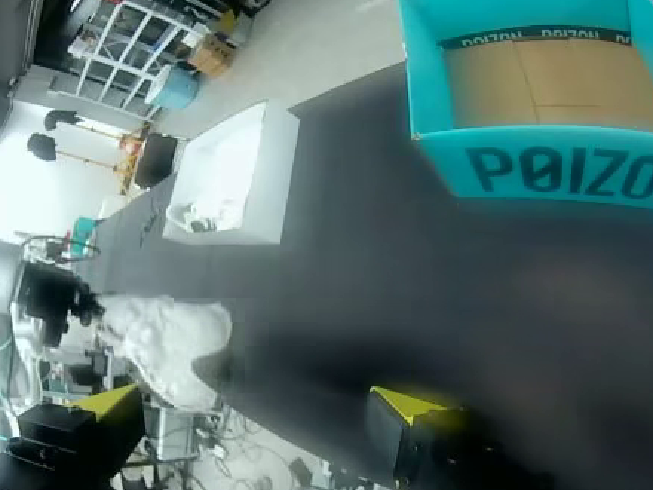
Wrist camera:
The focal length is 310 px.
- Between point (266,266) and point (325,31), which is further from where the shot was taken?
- Point (325,31)
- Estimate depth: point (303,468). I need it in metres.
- 1.26 m
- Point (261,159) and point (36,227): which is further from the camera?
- Point (36,227)
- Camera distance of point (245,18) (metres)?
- 2.78 m
